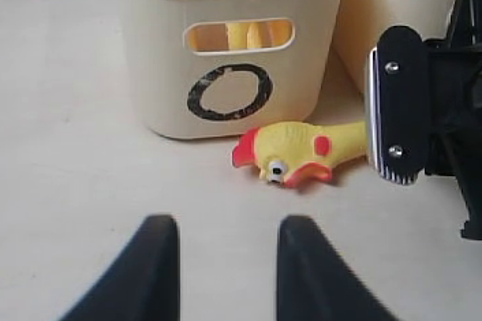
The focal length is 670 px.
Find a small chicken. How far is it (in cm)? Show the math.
Pixel: (290, 153)
Edges: (299, 121), (300, 184)
Apparent size = sqrt((300 - 299)^2 + (184 - 121)^2) = 63 px
Physical size: about 4.7 cm
Depth = focal length * physical size / apparent size = 670 * 4.7 / 63 = 50.0 cm
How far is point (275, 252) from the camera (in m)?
0.46
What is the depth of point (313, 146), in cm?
49.8
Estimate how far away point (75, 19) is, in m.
0.68
